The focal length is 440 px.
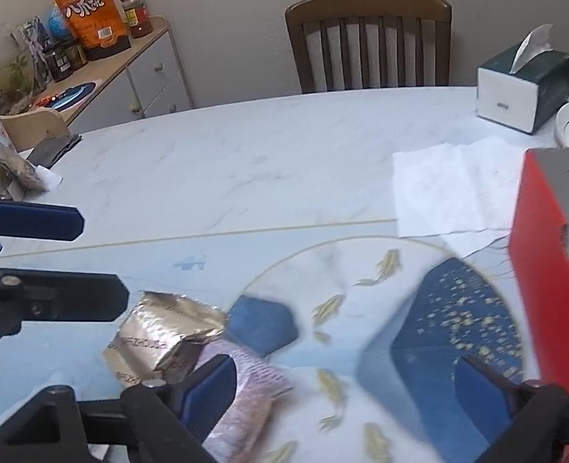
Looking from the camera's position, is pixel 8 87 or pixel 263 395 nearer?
pixel 263 395

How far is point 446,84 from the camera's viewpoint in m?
1.115

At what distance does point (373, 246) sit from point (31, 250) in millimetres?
445

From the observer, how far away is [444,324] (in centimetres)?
32.4

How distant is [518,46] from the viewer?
529 millimetres

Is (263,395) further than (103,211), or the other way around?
(103,211)

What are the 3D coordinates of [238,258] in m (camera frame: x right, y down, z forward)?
(-0.045, 0.026, 0.430)

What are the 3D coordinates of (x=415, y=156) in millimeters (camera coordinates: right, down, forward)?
(148, -88, 489)

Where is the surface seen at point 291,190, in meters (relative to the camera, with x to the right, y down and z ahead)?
(0.007, -0.045, 0.492)

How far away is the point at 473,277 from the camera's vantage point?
350 mm

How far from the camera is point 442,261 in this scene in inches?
14.61

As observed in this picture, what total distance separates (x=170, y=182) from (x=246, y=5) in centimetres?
83.5

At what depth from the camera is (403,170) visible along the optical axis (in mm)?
475

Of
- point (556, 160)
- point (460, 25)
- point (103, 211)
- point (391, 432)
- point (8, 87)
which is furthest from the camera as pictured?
point (460, 25)

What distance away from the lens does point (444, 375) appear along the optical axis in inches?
11.47

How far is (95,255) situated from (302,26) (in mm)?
926

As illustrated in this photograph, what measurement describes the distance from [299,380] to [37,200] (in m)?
0.536

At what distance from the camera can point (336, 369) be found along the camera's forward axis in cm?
31.7

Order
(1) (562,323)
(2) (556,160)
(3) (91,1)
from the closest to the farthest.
(1) (562,323) < (2) (556,160) < (3) (91,1)

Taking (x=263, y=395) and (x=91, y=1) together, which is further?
(x=91, y=1)

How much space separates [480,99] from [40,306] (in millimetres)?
545

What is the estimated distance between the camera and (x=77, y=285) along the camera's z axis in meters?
0.151

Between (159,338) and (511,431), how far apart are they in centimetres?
28.8
